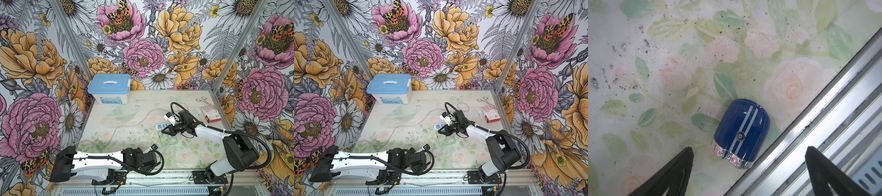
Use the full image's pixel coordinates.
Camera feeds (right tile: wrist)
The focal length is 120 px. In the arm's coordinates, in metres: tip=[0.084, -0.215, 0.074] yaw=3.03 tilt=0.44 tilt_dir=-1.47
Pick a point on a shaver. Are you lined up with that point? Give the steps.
Shaver: at (742, 131)
Spot straight below the gripper: (753, 139)
Error right in the image ~ -0.011 m
Error up in the image ~ 0.008 m
Image right, in the arm's axes = (cos(yaw), sin(yaw)) = (cos(3.03), sin(3.03)) = (-0.994, 0.111)
Image up, in the arm's axes = (-sin(yaw), cos(yaw)) = (-0.111, -0.994)
Move = error right * image right + error up * image up = -0.011 * (-0.994, 0.111) + 0.008 * (-0.111, -0.994) = (0.010, -0.009) m
Target = tip + move = (0.084, -0.215) + (0.010, -0.009) = (0.094, -0.224) m
Distance to move = sqrt(0.010**2 + (-0.009)**2) = 0.013 m
Lined up (within 0.02 m)? 0.013 < 0.02, so yes
